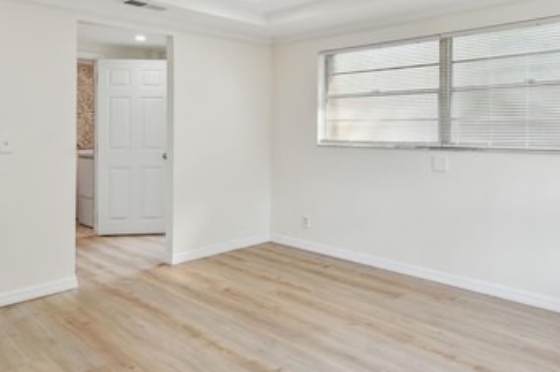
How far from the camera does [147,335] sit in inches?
126

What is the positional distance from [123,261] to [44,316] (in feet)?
4.38

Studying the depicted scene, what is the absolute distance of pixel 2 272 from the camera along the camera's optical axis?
3832mm

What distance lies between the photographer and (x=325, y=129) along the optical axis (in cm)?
489

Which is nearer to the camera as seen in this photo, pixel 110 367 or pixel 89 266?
pixel 110 367

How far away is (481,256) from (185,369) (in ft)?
7.48

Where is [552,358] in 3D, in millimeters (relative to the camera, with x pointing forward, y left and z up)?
(2578, -1545, -966)

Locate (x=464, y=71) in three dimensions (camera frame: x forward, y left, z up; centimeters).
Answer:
(360, -152, 94)

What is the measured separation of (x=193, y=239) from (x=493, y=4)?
11.5 feet

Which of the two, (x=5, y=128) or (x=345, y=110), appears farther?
(x=345, y=110)

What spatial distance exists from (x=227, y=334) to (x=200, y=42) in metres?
2.86

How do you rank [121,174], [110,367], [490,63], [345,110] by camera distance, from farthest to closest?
[121,174], [345,110], [490,63], [110,367]

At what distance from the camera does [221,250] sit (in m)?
5.09

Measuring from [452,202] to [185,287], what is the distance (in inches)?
90.4

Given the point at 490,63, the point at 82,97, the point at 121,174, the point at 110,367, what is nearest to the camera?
the point at 110,367

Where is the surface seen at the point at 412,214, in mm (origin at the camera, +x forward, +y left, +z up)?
(4053, -1185, -247)

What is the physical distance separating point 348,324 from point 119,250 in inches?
120

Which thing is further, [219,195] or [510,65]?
[219,195]

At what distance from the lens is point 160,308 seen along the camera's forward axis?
364 cm

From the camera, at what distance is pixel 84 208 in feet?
21.9

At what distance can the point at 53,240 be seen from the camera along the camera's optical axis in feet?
13.3

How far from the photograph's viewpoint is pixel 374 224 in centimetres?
439

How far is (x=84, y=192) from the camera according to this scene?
6.65 meters
